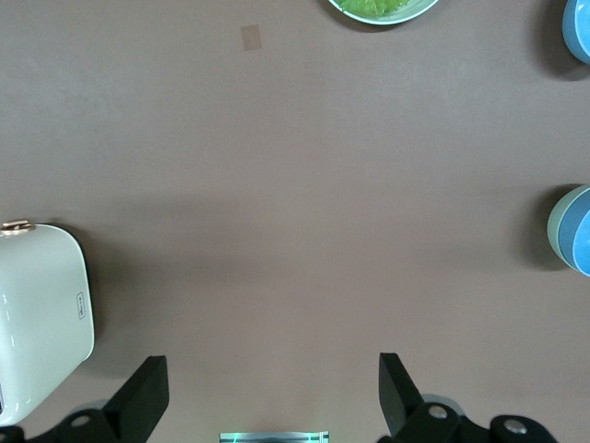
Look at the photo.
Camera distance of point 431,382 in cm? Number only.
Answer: 60.8
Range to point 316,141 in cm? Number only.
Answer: 50.6
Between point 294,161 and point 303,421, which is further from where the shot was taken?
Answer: point 303,421
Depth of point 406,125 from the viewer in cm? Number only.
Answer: 50.2
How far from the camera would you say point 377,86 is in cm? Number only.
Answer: 48.8
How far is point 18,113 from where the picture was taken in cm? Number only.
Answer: 49.3
